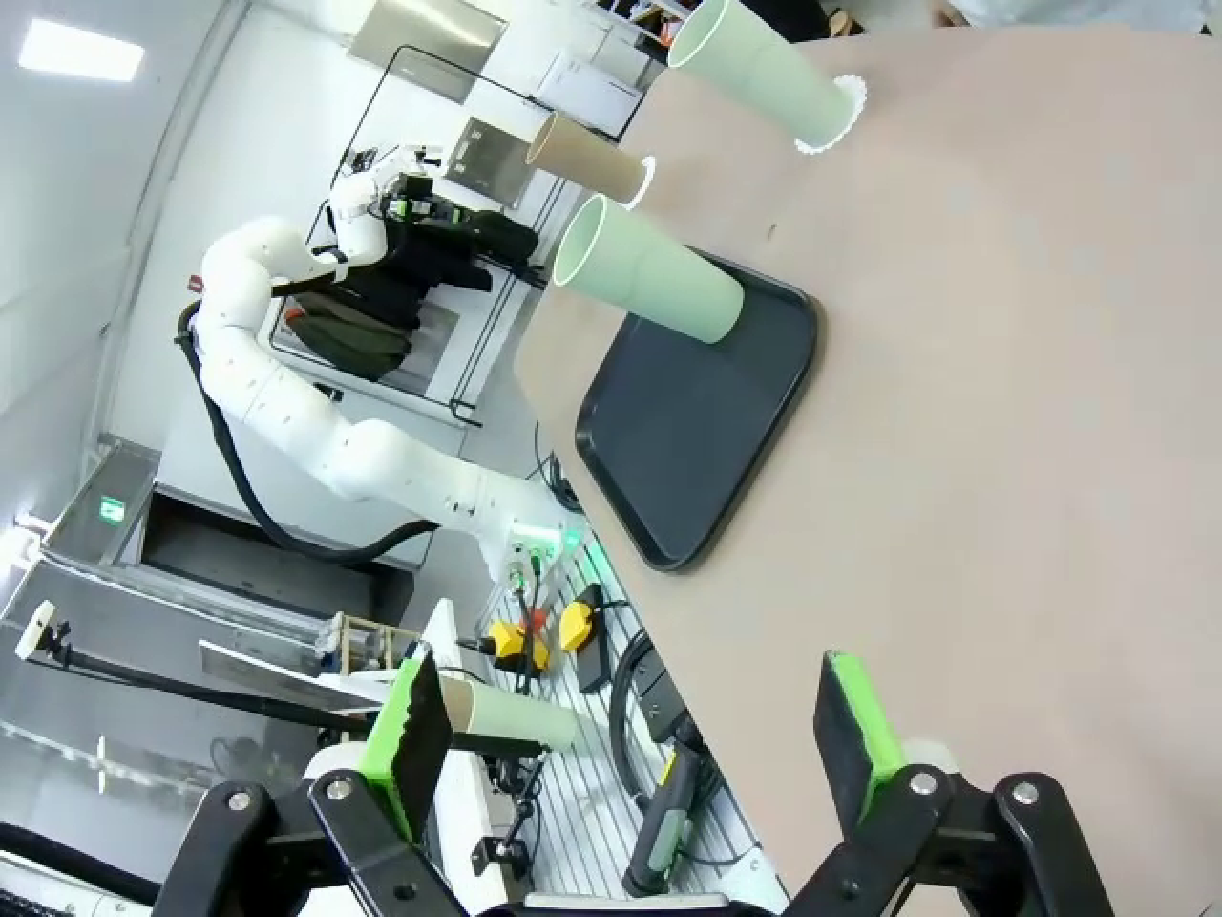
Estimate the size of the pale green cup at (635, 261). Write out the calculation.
Physical size ≈ 17.1 cm
Edges: (566, 234), (742, 303)
Size in the image = √((742 - 566)² + (303 - 234)²) = 189 px
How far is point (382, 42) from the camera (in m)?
3.346
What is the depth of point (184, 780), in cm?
272.3
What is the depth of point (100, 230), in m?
2.653
